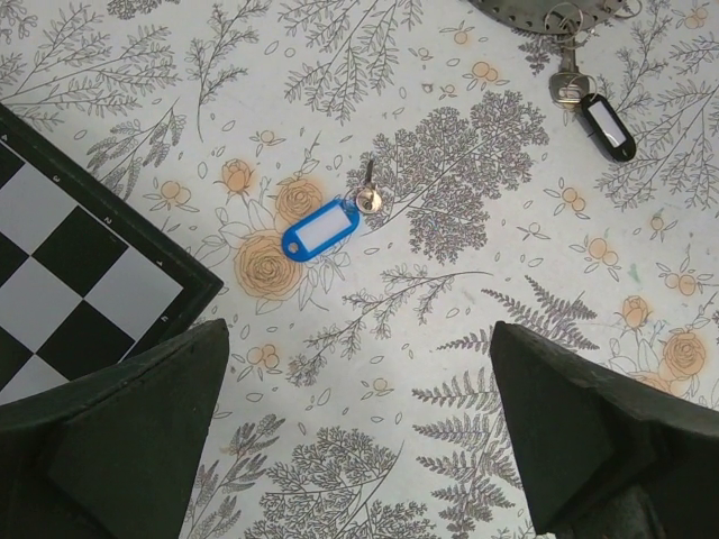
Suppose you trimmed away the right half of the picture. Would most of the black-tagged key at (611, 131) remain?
no
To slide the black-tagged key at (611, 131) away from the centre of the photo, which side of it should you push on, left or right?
left
